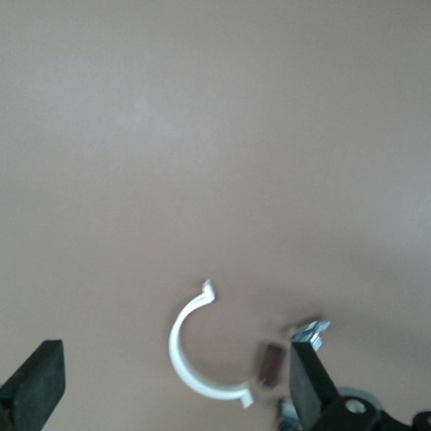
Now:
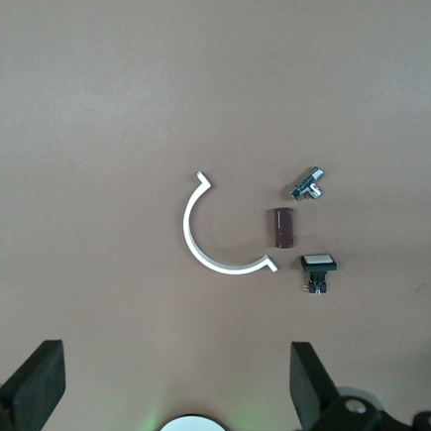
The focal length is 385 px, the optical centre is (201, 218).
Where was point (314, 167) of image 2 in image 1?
[322, 318]
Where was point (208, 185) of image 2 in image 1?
[212, 298]
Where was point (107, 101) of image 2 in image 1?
[141, 182]
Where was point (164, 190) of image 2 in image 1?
[167, 286]
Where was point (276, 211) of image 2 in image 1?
[270, 347]
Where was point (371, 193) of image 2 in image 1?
[371, 361]
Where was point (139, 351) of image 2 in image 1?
[87, 430]
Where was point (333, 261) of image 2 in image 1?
hidden
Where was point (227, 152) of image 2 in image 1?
[241, 271]
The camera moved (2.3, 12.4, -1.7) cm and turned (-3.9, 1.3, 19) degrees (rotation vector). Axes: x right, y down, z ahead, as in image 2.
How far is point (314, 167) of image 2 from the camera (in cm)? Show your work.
Same point in image 1: (322, 318)
Lens distortion: small
Without the rotation = (322, 318) rotated by (3.9, -1.3, -19) degrees = (332, 248)
Disparity in y = 248 - 167 = 81 px
Pixels from centre = 248 - 218 = 30 px
Depth = (focal length * move down - pixels from centre * move ahead) / disparity = (385 * 12.4 - 30 * (-1.7)) / 81 = (4774 - (-51)) / 81 = 4825 / 81 = 59.6 cm
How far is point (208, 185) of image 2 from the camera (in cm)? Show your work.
Same point in image 1: (212, 298)
Lens distortion: small
Without the rotation = (212, 298) rotated by (3.9, -1.3, -19) degrees = (224, 265)
Disparity in y = 265 - 185 = 80 px
Pixels from centre = 265 - 218 = 47 px
Depth = (focal length * move down - pixels from centre * move ahead) / disparity = (385 * 12.4 - 47 * (-1.7)) / 80 = (4774 - (-79.9)) / 80 = 4853.9 / 80 = 60.7 cm
